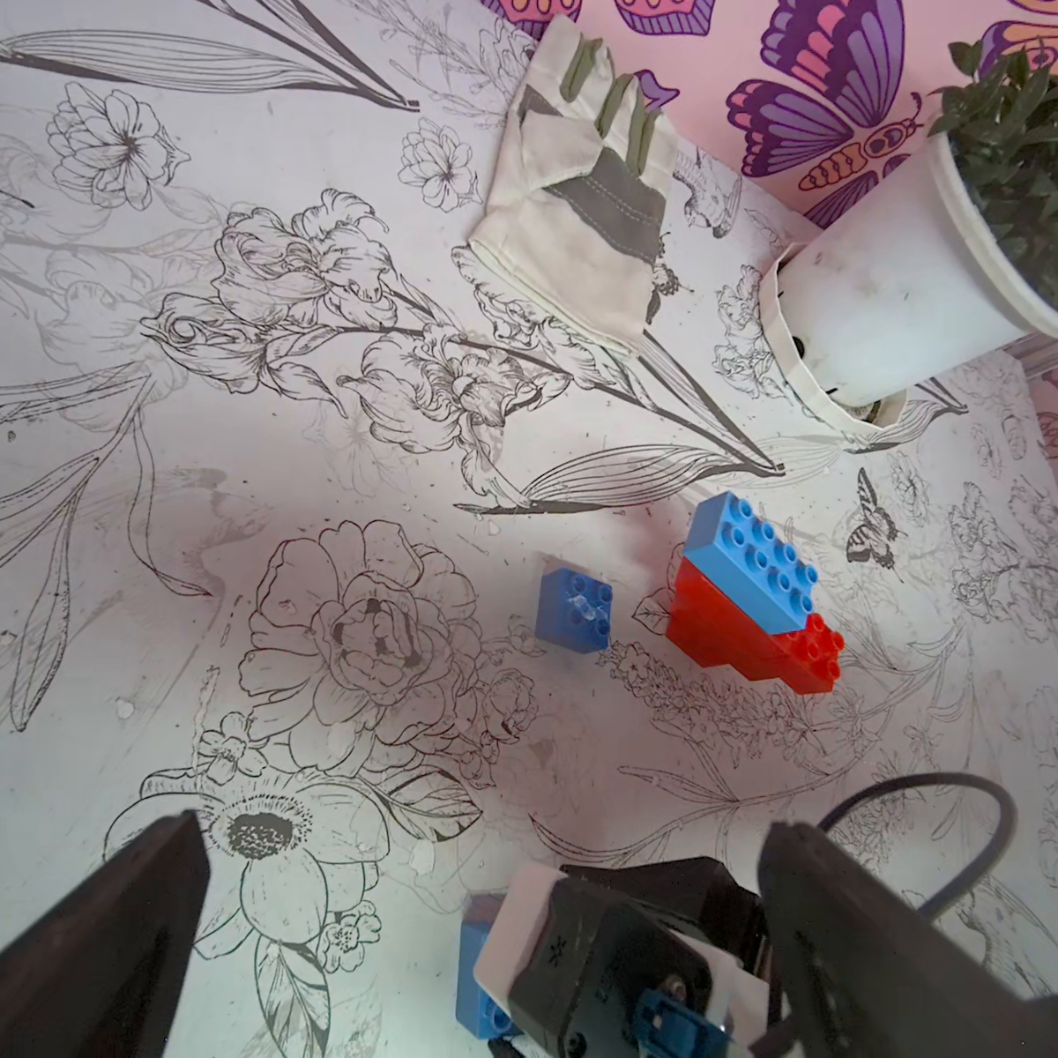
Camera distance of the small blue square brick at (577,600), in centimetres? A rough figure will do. 29 centimetres
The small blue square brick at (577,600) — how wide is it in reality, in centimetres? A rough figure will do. 4 centimetres
